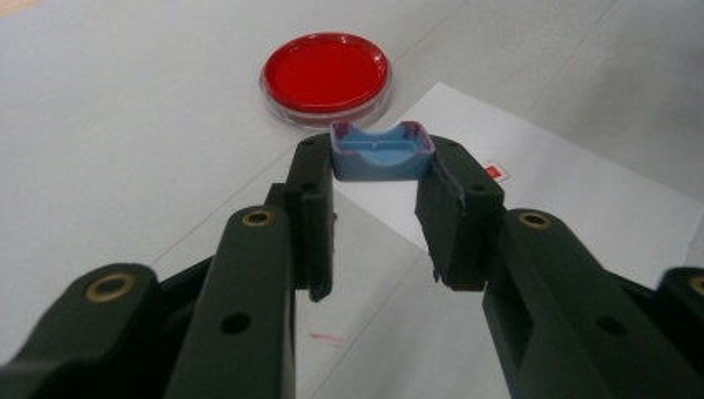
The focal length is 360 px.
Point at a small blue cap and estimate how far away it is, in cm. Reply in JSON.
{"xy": [382, 152], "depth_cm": 8.2}
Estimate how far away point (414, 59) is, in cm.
24.5
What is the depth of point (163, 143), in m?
0.205
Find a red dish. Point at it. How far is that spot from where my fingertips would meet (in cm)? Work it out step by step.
Where the fingertips would meet: pixel (368, 184), depth ≈ 10.8 cm
Red dish: pixel (326, 73), depth ≈ 21.8 cm
Ahead = object depth − fingertip depth = 21.8 − 10.8 = 11.0 cm
Right of the fingertips ≈ -2.0 cm
Down from the fingertips ≈ -7.1 cm
Distance = √(ahead² + right² + down²) = √(11.0² + (-2.0)² + (-7.1)²) = 13.2 cm
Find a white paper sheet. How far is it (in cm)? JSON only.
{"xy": [581, 206], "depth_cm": 17.3}
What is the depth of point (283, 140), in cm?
20.4
